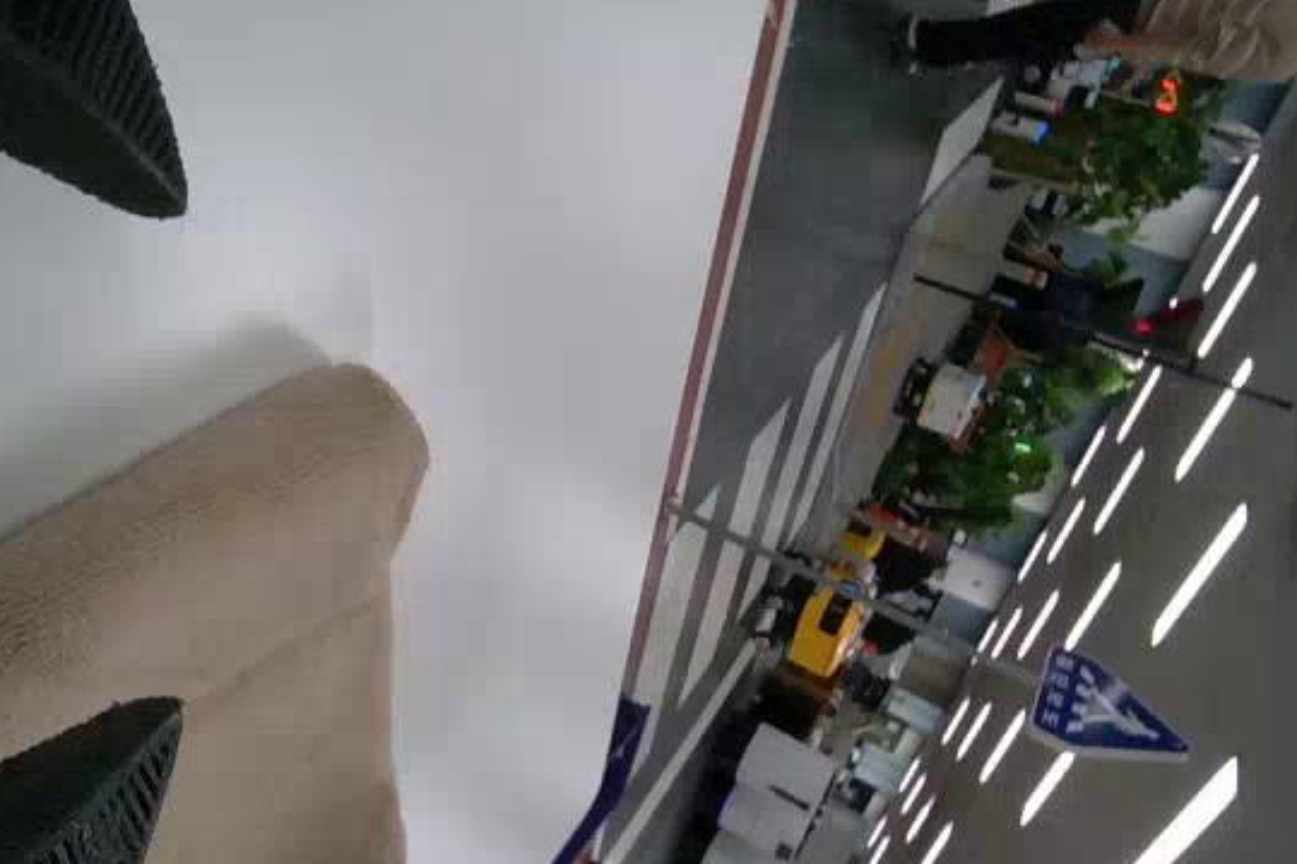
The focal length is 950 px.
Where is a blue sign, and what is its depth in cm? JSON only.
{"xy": [1084, 715], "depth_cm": 313.0}
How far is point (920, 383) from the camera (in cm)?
898.6
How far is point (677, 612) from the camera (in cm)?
503.4
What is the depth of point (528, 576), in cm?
60.2
